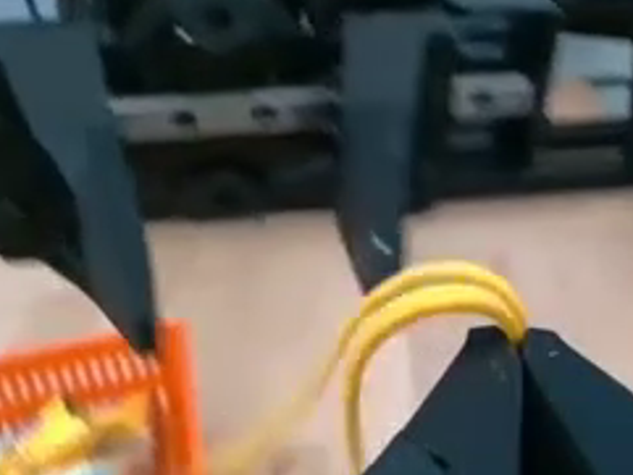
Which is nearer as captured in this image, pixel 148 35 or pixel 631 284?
pixel 148 35

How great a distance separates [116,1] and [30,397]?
285 millimetres

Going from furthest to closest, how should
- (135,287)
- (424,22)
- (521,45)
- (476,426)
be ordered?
(521,45) > (424,22) > (135,287) > (476,426)

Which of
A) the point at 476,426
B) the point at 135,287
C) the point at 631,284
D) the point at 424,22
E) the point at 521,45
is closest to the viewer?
the point at 476,426

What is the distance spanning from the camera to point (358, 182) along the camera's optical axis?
0.585ft

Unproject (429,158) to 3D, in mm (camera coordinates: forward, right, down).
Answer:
(217, 29, -20)

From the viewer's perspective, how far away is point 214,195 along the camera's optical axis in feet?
0.788

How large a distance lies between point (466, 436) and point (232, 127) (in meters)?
0.157

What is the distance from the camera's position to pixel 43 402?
0.450 metres

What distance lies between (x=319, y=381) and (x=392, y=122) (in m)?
0.300

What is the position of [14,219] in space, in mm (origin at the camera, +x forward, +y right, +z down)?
(207, -69, -5)

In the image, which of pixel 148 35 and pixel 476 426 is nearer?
pixel 476 426

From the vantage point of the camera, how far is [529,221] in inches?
22.86

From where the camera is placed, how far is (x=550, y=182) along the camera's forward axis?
1.975ft

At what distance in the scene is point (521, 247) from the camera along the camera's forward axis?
55.8 centimetres

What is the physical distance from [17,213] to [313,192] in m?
0.415

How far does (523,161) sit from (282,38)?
0.084 meters

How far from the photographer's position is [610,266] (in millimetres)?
533

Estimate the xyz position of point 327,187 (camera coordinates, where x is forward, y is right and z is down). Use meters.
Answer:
(0.613, 0.009, -0.036)

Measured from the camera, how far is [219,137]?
0.227 metres

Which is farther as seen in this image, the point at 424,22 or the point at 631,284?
the point at 631,284

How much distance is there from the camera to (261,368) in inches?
19.54

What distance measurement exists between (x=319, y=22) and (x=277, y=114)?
0.029 meters
